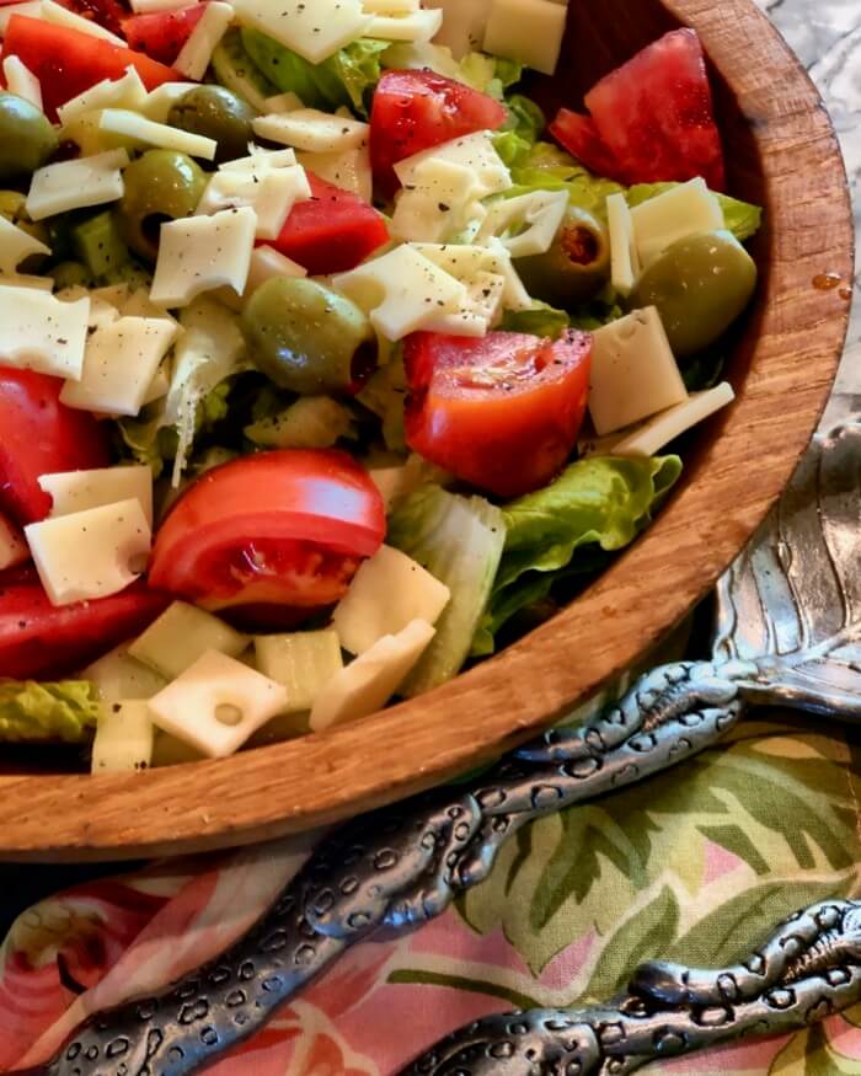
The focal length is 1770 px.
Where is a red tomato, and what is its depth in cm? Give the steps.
Location: (271, 533)
Edges: (150, 569), (381, 503)
Size in pixels = sqrt((381 - 150)^2 + (569 - 503)^2) = 240 px
True size: about 4.7 cm
Distance from the camera = focal length * true size / size in pixels = 1770 * 4.7 / 240 = 34.7 cm
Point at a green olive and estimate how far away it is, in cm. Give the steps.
Location: (306, 336)
Edges: (247, 301), (365, 369)
Size in pixels = sqrt((365 - 247)^2 + (369 - 301)^2) = 136 px
True size: about 2.8 cm
Distance from the camera = focal length * true size / size in pixels = 1770 * 2.8 / 136 = 36.4 cm
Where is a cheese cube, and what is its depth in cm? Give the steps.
Location: (217, 705)
Edges: (153, 716), (285, 692)
Size in pixels = sqrt((285 - 153)^2 + (716 - 692)^2) = 134 px
True size: about 2.5 cm
Distance from the camera = focal length * true size / size in pixels = 1770 * 2.5 / 134 = 33.0 cm
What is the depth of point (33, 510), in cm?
35.6
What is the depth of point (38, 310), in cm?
35.6
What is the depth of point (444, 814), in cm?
35.9
